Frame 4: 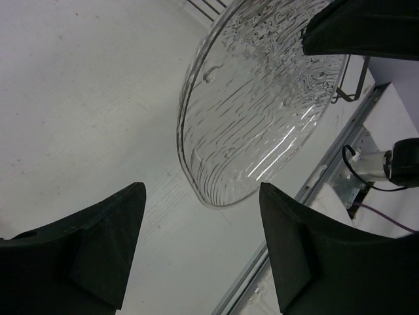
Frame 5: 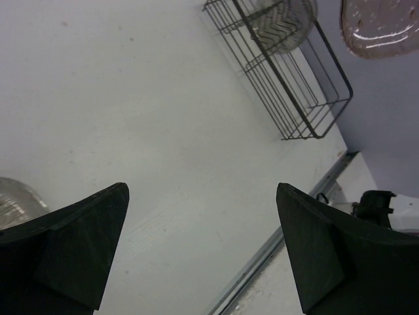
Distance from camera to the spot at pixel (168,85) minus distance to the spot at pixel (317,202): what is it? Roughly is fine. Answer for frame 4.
-5 inches
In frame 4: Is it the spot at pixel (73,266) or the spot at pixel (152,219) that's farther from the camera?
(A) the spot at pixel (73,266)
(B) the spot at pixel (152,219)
(B) the spot at pixel (152,219)
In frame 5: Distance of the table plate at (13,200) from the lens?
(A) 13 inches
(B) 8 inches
(A) 13 inches
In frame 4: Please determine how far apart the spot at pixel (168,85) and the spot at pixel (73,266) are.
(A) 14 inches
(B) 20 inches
(A) 14 inches
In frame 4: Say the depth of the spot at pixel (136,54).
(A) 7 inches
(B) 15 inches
(B) 15 inches
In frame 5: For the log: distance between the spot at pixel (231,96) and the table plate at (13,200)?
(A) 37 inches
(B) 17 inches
(B) 17 inches
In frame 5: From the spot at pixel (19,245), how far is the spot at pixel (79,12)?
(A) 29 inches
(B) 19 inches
(B) 19 inches
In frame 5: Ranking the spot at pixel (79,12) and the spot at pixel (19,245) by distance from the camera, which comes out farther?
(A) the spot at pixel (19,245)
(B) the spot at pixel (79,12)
(B) the spot at pixel (79,12)
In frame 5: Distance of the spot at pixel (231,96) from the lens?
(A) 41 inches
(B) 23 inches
(B) 23 inches
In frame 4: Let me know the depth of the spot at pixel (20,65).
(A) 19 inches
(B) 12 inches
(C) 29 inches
(B) 12 inches
